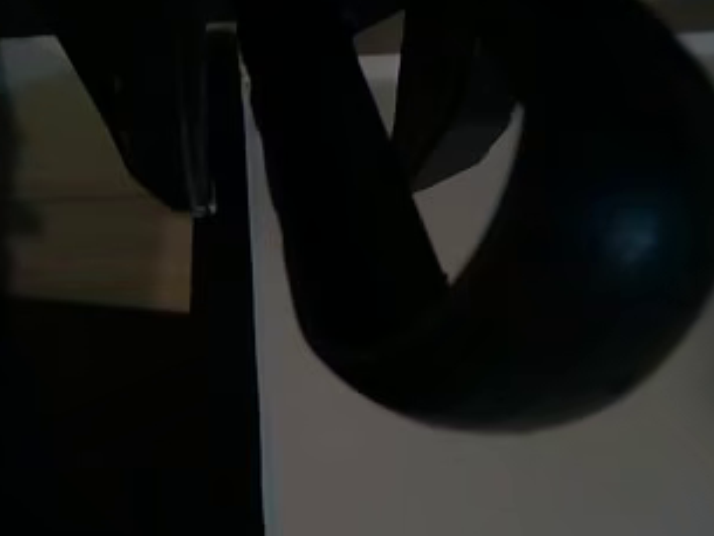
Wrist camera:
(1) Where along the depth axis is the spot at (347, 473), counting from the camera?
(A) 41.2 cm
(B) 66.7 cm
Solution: (A)
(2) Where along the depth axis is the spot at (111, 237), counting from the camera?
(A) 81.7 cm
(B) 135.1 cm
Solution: (A)
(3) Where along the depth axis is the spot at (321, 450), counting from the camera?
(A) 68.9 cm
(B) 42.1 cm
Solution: (B)
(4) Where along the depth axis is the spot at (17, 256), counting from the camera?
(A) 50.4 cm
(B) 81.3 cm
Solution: (B)
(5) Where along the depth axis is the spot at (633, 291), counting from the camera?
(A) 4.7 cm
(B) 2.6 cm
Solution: (A)
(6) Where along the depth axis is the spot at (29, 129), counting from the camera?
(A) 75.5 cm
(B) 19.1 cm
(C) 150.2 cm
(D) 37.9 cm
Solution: (A)
